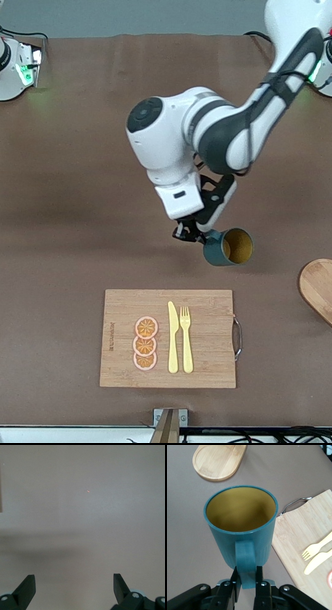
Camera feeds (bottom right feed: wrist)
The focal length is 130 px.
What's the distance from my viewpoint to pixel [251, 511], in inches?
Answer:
Approximately 8.0 in.
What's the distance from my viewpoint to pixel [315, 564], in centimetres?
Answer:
Somewhere near 32.7 cm.
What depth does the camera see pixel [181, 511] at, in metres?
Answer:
The depth is 0.378 m.
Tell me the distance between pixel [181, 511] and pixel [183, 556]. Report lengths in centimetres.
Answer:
roughly 12.4 cm
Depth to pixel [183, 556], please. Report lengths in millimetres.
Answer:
It's 347 mm away.
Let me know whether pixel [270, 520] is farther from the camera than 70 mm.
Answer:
yes
